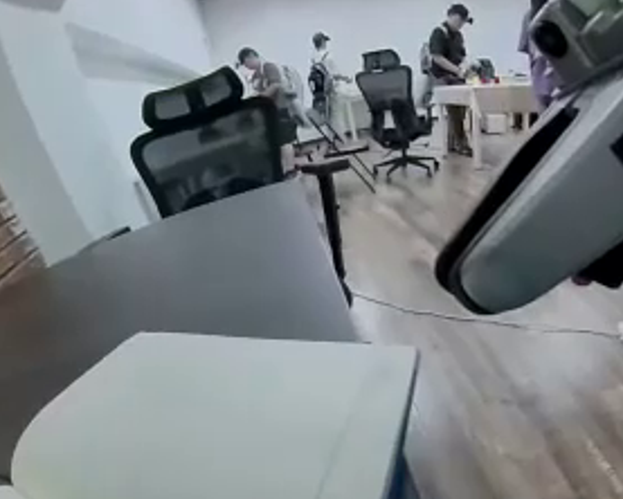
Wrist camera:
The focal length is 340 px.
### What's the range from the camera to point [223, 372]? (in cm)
17.6 centimeters

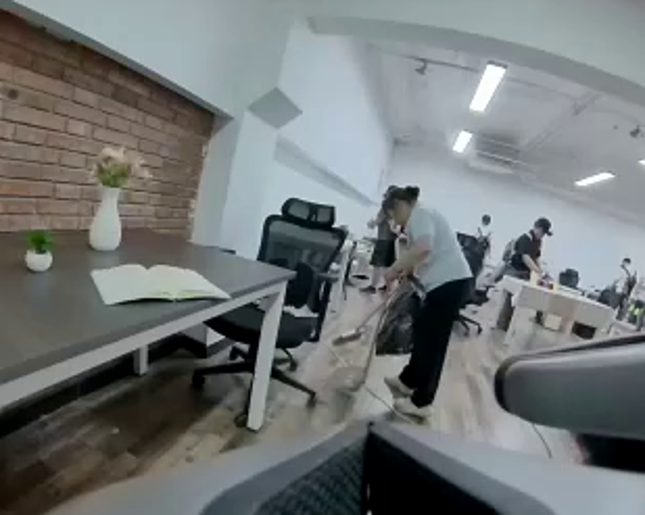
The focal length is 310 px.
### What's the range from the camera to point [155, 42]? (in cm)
104.1 centimeters

